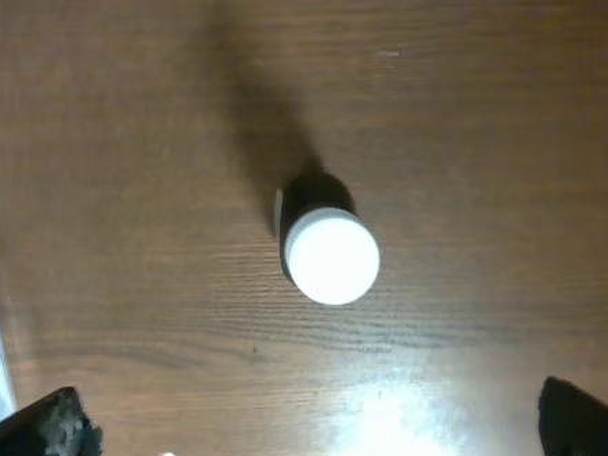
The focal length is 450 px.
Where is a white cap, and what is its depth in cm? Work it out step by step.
Location: (333, 257)
Edges: (296, 221), (366, 292)
Apparent size = sqrt((366 - 296)**2 + (292 - 221)**2) = 100 px
True size ~ 3.4 cm
Distance from the camera = focal length * true size / apparent size = 450 * 3.4 / 100 = 15.3 cm
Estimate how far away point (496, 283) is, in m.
0.274
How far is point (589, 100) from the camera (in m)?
0.257
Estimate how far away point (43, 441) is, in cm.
8.1
